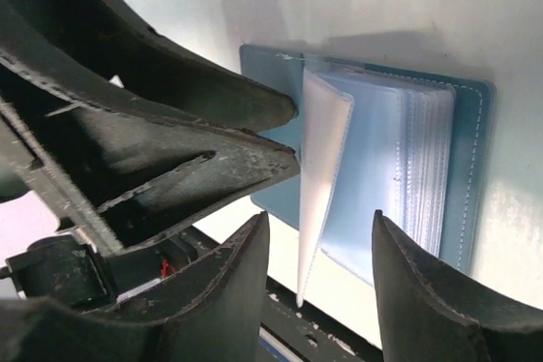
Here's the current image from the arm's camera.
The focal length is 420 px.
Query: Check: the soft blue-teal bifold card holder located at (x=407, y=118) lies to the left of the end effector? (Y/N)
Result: N
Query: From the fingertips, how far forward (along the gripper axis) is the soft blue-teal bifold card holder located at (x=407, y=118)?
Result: Looks like 3.2 cm.
